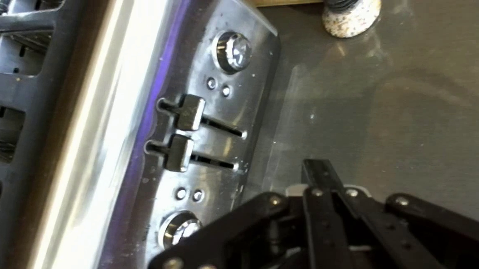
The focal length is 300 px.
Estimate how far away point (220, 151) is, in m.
0.288
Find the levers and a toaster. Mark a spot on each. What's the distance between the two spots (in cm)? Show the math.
Levers: at (179, 153), depth ≈ 23.9 cm
Toaster: at (134, 145), depth ≈ 22.4 cm
Offset in the image plane ≈ 3.0 cm
Depth offset = 23.9 − 22.4 = 1.5 cm
Distance = √(offset in the image plane² + depth offset²) = √(3.0² + 1.5²) = 3.4 cm
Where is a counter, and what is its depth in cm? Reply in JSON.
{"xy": [412, 132], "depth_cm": 28.3}
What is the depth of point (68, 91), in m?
0.208
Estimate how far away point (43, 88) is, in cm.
21.4
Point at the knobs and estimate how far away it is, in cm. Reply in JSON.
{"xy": [234, 51], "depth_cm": 27.6}
